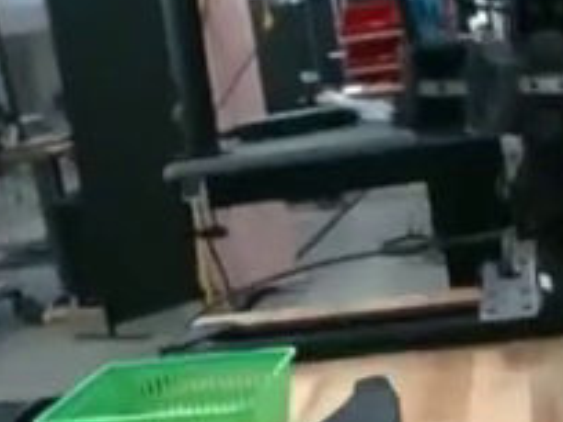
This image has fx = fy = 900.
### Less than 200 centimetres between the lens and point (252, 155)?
yep

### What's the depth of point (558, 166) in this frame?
70 centimetres

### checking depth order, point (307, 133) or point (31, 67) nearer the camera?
point (307, 133)

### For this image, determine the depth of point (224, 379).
67 centimetres

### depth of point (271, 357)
65 centimetres

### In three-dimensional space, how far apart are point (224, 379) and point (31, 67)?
489 centimetres

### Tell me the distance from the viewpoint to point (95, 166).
381 centimetres

